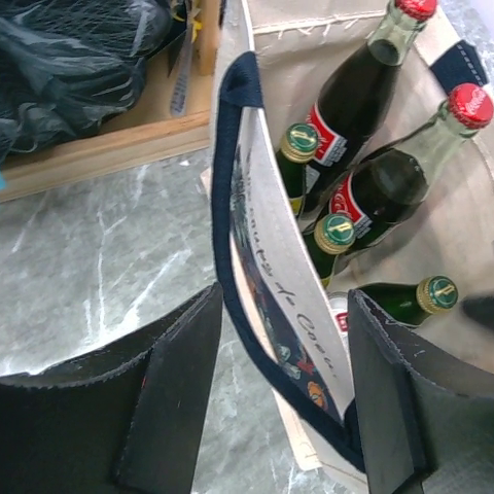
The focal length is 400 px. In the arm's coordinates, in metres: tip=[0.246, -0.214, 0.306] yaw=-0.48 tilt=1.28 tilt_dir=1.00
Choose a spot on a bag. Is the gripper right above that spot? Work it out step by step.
Bag: pixel (277, 56)
Going straight down, the gripper lands at: (208, 368)
Gap right in the picture ≈ 0.010 m
Gap up in the picture ≈ 0.205 m
Picture right, in the arm's axes = (cos(yaw), sin(yaw)) = (cos(-0.48), sin(-0.48)) = (0.887, -0.462)
Picture up, in the arm's axes = (-sin(yaw), cos(yaw)) = (0.462, 0.887)
Move = gap right * picture right + gap up * picture up = 0.010 * (0.887, -0.462) + 0.205 * (0.462, 0.887) = (0.104, 0.177) m
New position = tip + move = (0.246, -0.214) + (0.104, 0.177) = (0.350, -0.037) m
Length of the move = sqrt(0.104^2 + 0.177^2) = 0.205 m
Lined up (within 0.02 m)? 0.205 >= 0.02, so no
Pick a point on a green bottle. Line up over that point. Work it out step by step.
Green bottle: pixel (300, 141)
Going straight down, the gripper lands at: (208, 368)
Gap right in the picture ≈ 0.034 m
Gap up in the picture ≈ 0.149 m
Picture right, in the arm's axes = (cos(yaw), sin(yaw)) = (cos(-0.48), sin(-0.48)) = (0.887, -0.462)
Picture up, in the arm's axes = (-sin(yaw), cos(yaw)) = (0.462, 0.887)
Move = gap right * picture right + gap up * picture up = 0.034 * (0.887, -0.462) + 0.149 * (0.462, 0.887) = (0.099, 0.116) m
New position = tip + move = (0.246, -0.214) + (0.099, 0.116) = (0.345, -0.098) m
Length of the move = sqrt(0.099^2 + 0.116^2) = 0.153 m
Lined up before the move (within 0.02 m)? 0.153 >= 0.02, so no
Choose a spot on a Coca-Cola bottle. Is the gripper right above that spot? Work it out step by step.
Coca-Cola bottle: pixel (350, 108)
Going straight down, the gripper lands at: (208, 368)
Gap right in the picture ≈ 0.072 m
Gap up in the picture ≈ 0.182 m
Picture right, in the arm's axes = (cos(yaw), sin(yaw)) = (cos(-0.48), sin(-0.48)) = (0.887, -0.462)
Picture up, in the arm's axes = (-sin(yaw), cos(yaw)) = (0.462, 0.887)
Move = gap right * picture right + gap up * picture up = 0.072 * (0.887, -0.462) + 0.182 * (0.462, 0.887) = (0.148, 0.128) m
New position = tip + move = (0.246, -0.214) + (0.148, 0.128) = (0.394, -0.086) m
Length of the move = sqrt(0.148^2 + 0.128^2) = 0.196 m
Lined up (within 0.02 m)? 0.196 >= 0.02, so no
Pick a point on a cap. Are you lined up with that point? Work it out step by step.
Cap: pixel (469, 102)
Going straight down, the gripper lands at: (208, 368)
Gap right in the picture ≈ 0.105 m
Gap up in the picture ≈ 0.123 m
Picture right, in the arm's axes = (cos(yaw), sin(yaw)) = (cos(-0.48), sin(-0.48)) = (0.887, -0.462)
Picture up, in the arm's axes = (-sin(yaw), cos(yaw)) = (0.462, 0.887)
Move = gap right * picture right + gap up * picture up = 0.105 * (0.887, -0.462) + 0.123 * (0.462, 0.887) = (0.150, 0.061) m
New position = tip + move = (0.246, -0.214) + (0.150, 0.061) = (0.396, -0.153) m
Length of the move = sqrt(0.150^2 + 0.061^2) = 0.162 m
Lined up (within 0.02 m)? 0.162 >= 0.02, so no
